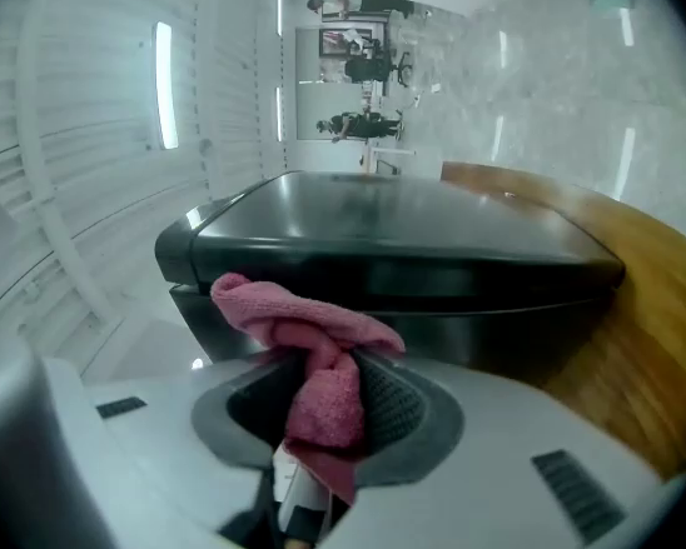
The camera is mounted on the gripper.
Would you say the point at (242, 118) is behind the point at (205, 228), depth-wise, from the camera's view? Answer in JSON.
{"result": true}
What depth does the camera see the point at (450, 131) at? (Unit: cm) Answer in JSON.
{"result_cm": 168}
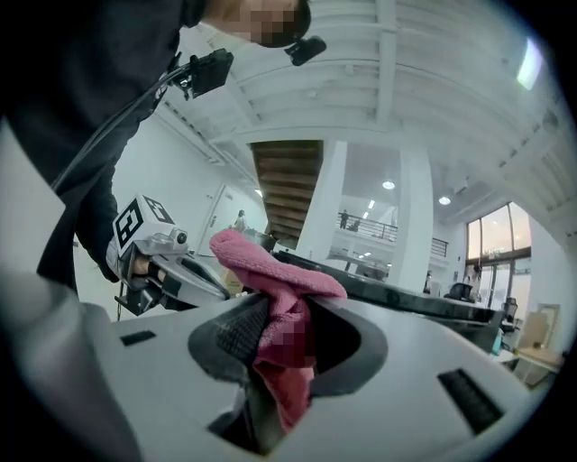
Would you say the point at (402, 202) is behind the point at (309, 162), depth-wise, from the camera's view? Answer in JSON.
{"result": false}
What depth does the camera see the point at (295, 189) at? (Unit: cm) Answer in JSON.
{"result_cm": 256}
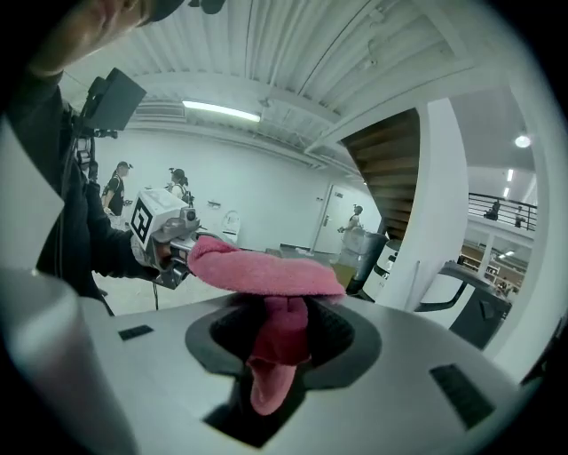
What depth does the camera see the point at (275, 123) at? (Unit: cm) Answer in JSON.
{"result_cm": 217}
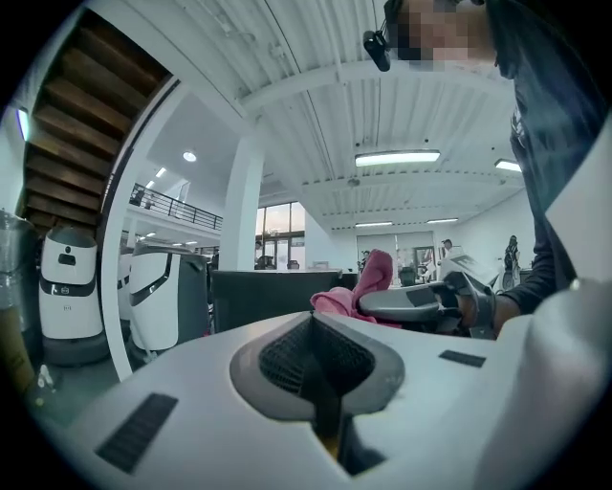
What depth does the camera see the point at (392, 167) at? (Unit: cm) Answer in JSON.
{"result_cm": 230}
